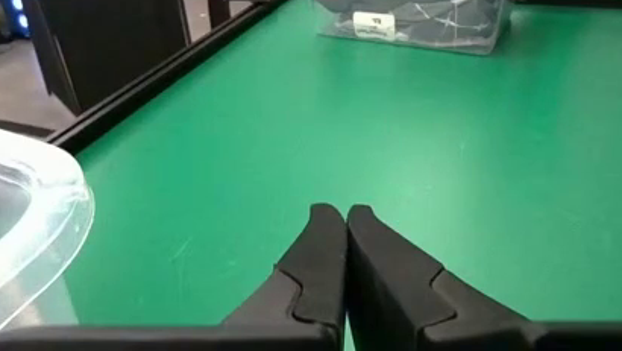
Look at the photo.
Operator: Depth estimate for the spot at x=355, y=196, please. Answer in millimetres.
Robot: About 351 mm.
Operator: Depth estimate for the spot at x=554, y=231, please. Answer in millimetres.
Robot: About 306 mm.
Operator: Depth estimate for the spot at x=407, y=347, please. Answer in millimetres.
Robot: About 63 mm.
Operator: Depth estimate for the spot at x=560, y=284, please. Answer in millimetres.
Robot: About 274 mm.
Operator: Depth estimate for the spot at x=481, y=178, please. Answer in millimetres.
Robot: About 352 mm.
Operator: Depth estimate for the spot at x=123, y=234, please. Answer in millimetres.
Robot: About 327 mm.
